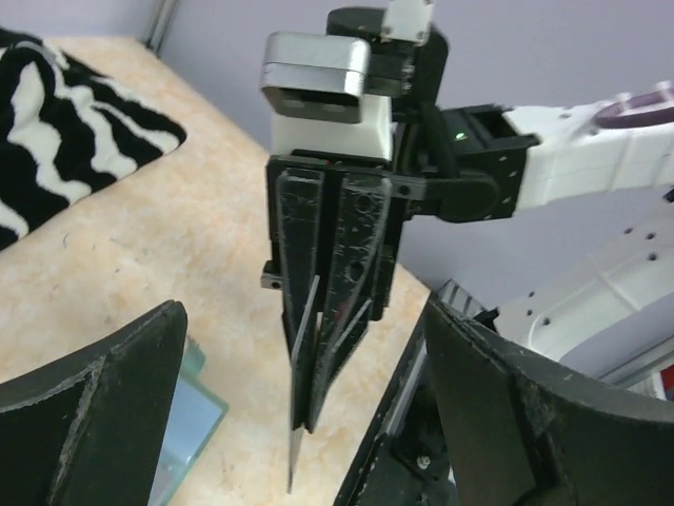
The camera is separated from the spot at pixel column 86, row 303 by 403 mm.
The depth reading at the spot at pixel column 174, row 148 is 618 mm.
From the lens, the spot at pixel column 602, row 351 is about 767 mm away.
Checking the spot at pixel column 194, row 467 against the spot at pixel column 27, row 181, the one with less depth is the spot at pixel column 194, row 467.
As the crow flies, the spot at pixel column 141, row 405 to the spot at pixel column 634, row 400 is 100 mm.
